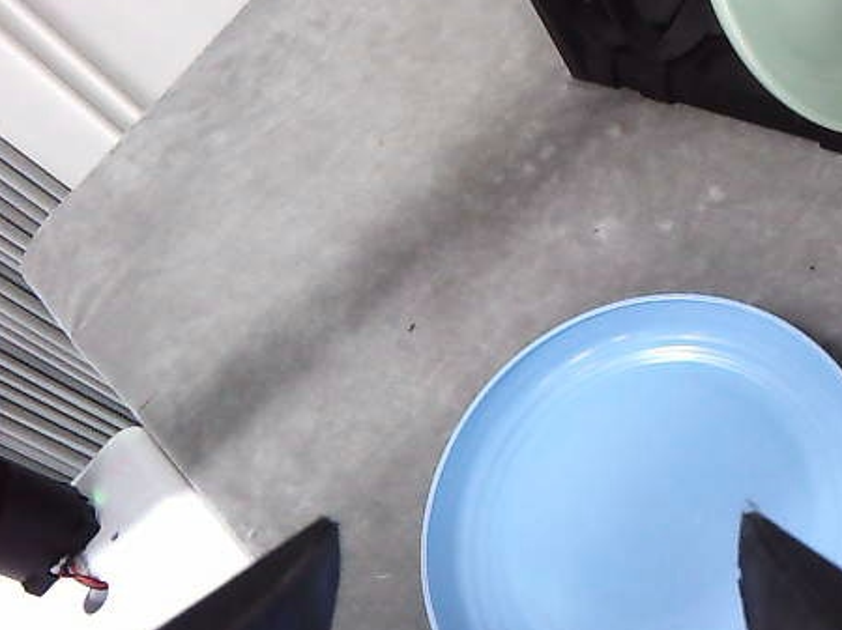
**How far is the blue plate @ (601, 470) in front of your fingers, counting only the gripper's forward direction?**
22.9 cm.

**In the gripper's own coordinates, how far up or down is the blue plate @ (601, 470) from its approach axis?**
Down: 12.0 cm.

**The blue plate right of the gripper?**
Yes.

